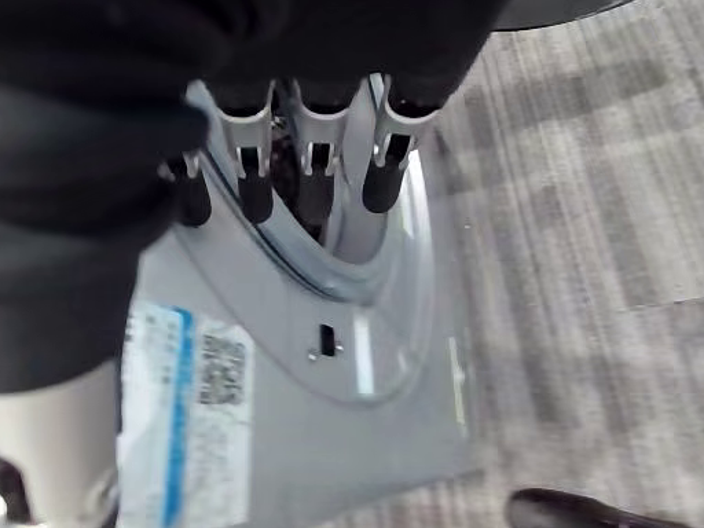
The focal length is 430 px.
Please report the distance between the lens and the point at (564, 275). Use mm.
The camera is separated from the point at (564, 275) by 730 mm.
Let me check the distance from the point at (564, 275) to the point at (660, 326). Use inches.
The distance separating the point at (564, 275) and the point at (660, 326) is roughly 5.7 in.
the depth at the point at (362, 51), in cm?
The point at (362, 51) has a depth from the camera of 8.3 cm.
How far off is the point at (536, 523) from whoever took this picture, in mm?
Relative to the camera, the point at (536, 523) sits at a depth of 484 mm.
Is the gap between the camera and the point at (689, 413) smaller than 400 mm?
nope
